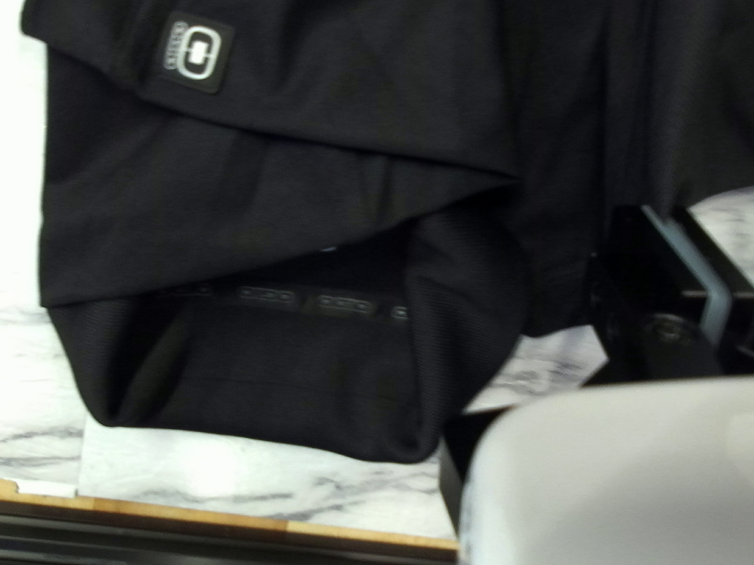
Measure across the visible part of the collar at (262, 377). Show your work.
Actual span ≈ 16.0 cm
Edges: (97, 420), (525, 310)
Span in pixels = √((525 - 97)² + (420 - 310)²) = 442 px
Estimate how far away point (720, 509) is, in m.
0.065
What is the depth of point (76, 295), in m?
0.212
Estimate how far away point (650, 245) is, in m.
0.134
